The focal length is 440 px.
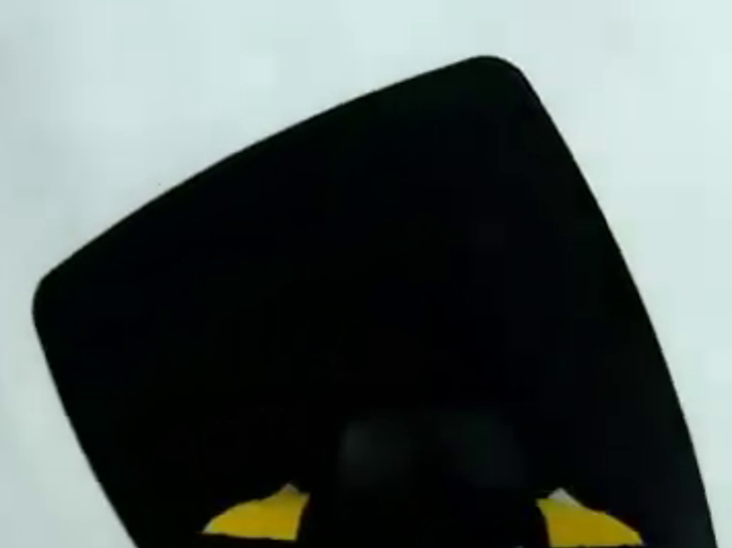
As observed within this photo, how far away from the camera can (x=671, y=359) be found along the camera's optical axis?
0.130 m

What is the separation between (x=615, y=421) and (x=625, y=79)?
0.449 ft

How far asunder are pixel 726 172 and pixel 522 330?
0.123m

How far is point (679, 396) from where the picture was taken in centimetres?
12.8

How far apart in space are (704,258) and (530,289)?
7.9 cm

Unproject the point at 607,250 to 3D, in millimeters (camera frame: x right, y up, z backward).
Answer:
(83, 9, -135)

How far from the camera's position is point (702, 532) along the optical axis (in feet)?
0.388

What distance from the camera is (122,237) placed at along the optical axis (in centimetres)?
14.1

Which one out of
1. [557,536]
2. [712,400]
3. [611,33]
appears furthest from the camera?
[611,33]

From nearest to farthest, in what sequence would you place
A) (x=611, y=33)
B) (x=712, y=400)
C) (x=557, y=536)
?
(x=557, y=536) → (x=712, y=400) → (x=611, y=33)

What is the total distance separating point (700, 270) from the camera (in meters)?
0.134

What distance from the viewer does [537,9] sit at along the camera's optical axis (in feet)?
0.489

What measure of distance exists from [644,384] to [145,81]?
0.224m

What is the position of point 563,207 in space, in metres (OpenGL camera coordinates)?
(0.067, 0.024, -0.137)

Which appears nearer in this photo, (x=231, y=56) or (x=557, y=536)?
(x=557, y=536)

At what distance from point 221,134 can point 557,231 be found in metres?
0.122

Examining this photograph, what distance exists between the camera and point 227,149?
14.4 centimetres

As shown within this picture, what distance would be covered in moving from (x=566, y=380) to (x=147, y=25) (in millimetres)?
222

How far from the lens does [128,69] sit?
0.151m

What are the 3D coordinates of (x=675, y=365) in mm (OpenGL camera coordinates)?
(113, -33, -129)

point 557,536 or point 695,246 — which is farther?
point 695,246

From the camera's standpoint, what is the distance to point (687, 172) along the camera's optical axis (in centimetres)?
13.9
